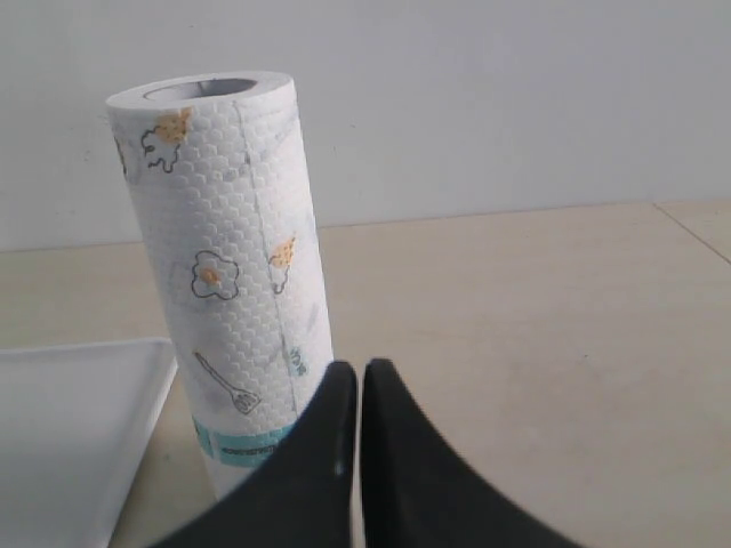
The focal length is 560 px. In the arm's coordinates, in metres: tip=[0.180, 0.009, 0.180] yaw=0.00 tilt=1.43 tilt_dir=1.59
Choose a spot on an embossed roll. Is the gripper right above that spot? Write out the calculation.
Embossed roll: at (211, 151)
Going straight down, the gripper lands: below the picture
Error right in the picture ~ -0.057 m
Error up in the picture ~ 0.124 m
Picture right, in the arm's axes = (cos(yaw), sin(yaw)) = (cos(0.00), sin(0.00)) = (1.000, 0.000)
Picture up, in the arm's axes = (-sin(yaw), cos(yaw)) = (0.000, 1.000)
Move = error right * picture right + error up * picture up = -0.057 * (1.000, 0.000) + 0.124 * (0.000, 1.000) = (-0.057, 0.124) m
Goal = tip + move = (0.180, 0.009) + (-0.057, 0.124) = (0.123, 0.133) m
Distance to move = sqrt((-0.057)**2 + 0.124**2) = 0.136 m
Lined up (within 0.02 m)? 0.136 >= 0.02, so no
